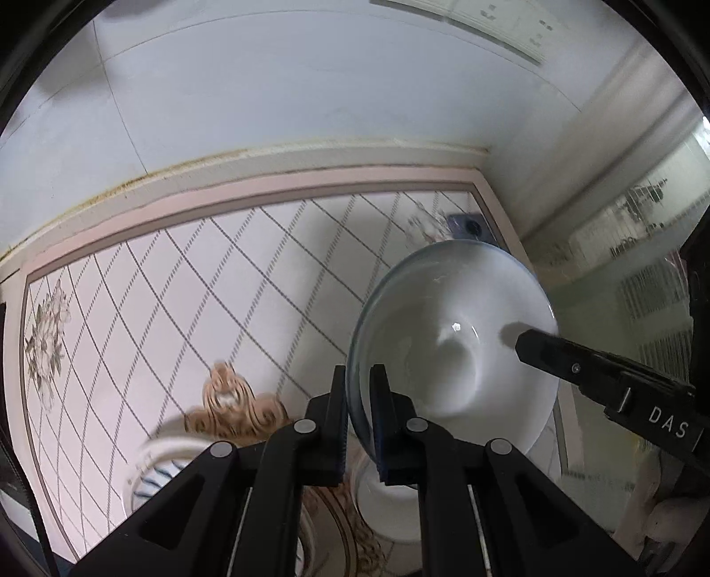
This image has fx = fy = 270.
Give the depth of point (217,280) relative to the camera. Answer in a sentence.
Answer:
The distance between the camera and point (217,280) comes out to 28.4 centimetres.
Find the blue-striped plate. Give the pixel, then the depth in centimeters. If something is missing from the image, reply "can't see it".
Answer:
(155,471), 18.6 centimetres
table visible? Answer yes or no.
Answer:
yes
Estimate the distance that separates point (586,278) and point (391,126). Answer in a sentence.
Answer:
Going straight from point (586,278) to point (391,126) covers 41.2 centimetres.
